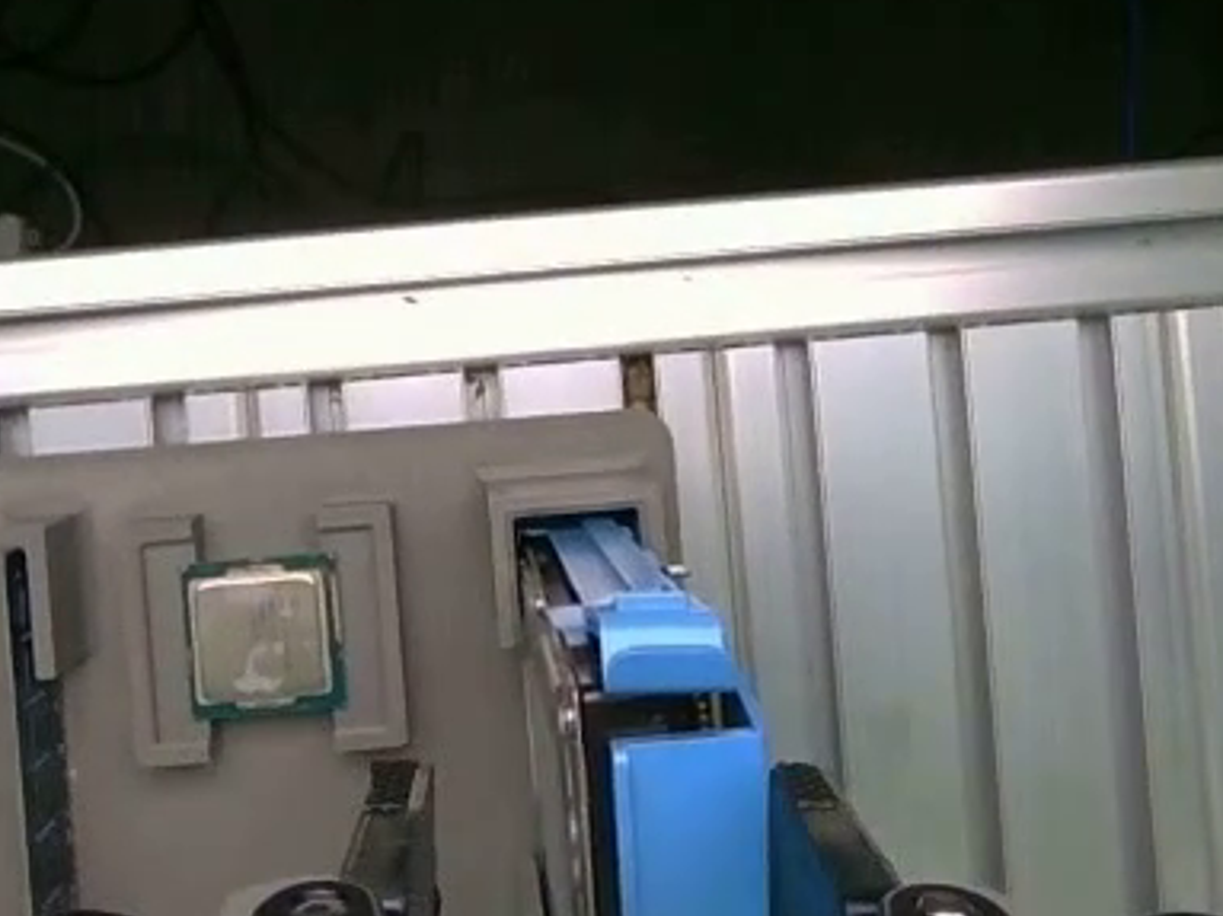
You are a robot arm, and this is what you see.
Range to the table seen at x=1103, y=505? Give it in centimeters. The depth is 32.8 cm.
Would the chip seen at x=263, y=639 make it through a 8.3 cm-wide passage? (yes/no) yes
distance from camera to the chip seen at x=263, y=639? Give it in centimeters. Looks like 30.0 cm.
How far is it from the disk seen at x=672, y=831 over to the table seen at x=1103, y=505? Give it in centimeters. Just about 21.1 cm.
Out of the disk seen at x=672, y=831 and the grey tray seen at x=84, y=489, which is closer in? It looks like the disk is nearer.
